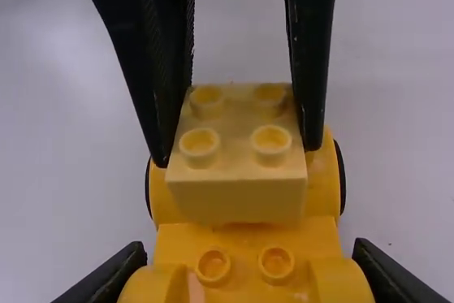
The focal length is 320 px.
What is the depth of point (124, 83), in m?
0.181
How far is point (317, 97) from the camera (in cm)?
7.4
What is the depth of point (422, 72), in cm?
16.7
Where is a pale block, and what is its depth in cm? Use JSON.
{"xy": [237, 139], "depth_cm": 8.2}
